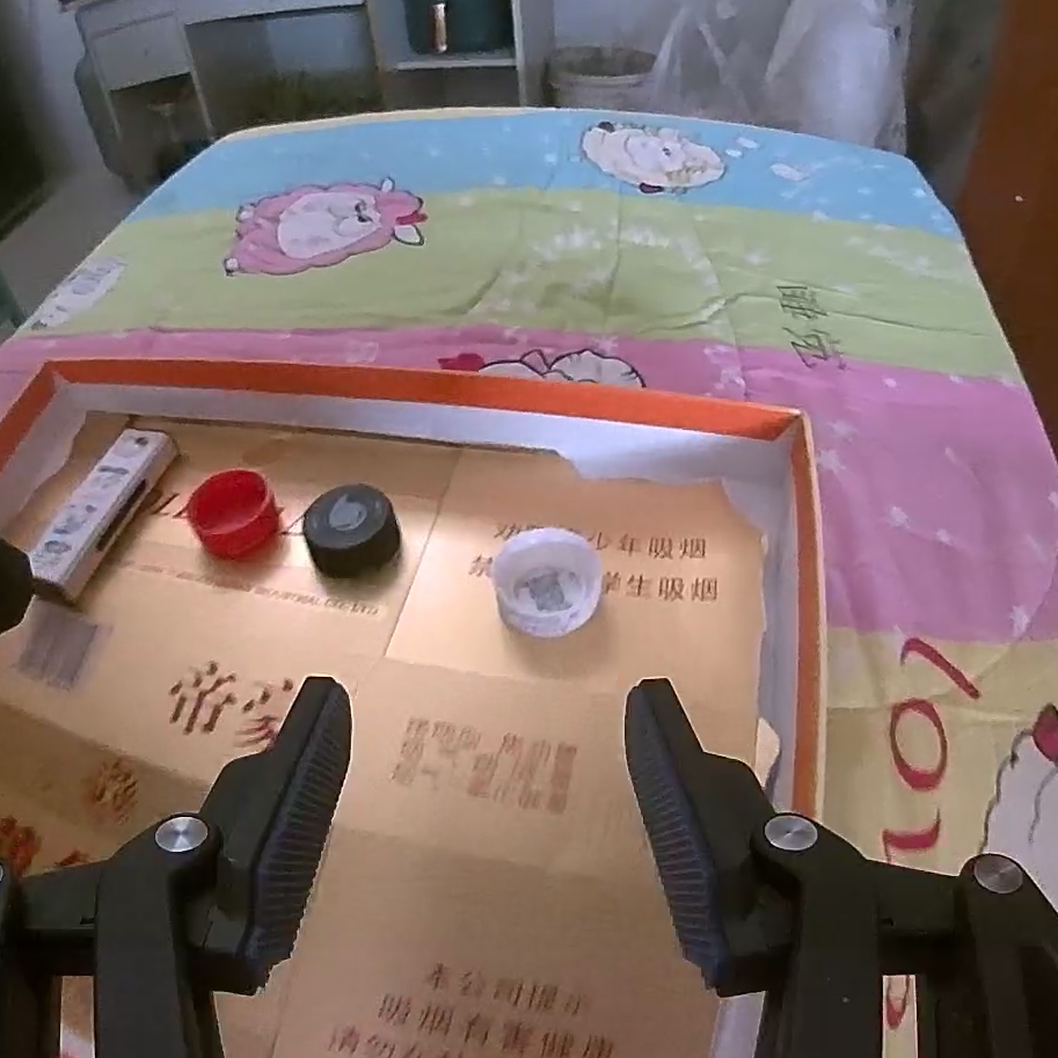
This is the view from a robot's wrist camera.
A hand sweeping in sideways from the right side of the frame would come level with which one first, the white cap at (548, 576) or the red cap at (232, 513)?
the white cap
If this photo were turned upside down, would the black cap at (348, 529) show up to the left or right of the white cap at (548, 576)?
right
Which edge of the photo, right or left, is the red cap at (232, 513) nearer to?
left
